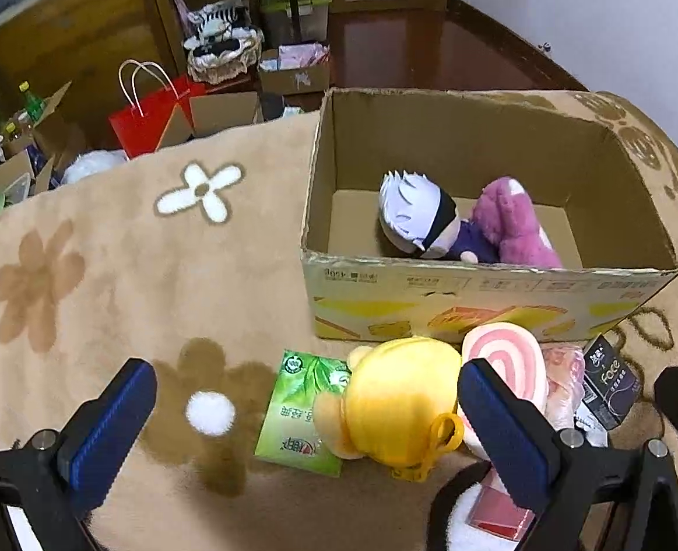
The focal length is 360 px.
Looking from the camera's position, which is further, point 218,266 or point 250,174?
point 250,174

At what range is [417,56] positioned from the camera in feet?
4.42

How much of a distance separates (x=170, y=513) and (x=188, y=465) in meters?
0.04

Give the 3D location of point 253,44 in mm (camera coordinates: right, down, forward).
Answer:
(-269, -767, 995)

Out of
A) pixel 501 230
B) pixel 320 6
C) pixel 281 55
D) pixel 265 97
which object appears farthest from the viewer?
pixel 320 6

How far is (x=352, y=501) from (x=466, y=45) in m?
1.89

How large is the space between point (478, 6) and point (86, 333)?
218.8cm

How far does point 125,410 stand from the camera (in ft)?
0.26

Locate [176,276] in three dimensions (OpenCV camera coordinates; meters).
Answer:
(-0.137, 0.002, 0.283)

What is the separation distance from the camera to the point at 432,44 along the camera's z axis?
4.686 feet

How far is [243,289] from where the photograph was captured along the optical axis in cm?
27.9

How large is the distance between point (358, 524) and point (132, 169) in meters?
0.41

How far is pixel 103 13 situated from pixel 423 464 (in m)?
1.40

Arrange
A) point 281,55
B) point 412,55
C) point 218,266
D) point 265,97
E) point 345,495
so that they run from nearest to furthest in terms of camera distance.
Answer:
point 345,495, point 218,266, point 265,97, point 281,55, point 412,55

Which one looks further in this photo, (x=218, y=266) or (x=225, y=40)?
(x=225, y=40)

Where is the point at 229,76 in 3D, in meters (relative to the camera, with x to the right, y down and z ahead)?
(-0.341, -0.638, 0.986)

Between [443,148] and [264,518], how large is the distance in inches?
11.79

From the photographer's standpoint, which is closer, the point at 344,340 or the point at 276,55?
the point at 344,340

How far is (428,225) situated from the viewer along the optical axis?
0.24 meters

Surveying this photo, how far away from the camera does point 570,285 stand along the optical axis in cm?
16.5

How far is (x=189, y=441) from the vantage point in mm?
217

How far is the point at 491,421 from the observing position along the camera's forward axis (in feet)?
0.29

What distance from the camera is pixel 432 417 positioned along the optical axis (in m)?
0.18
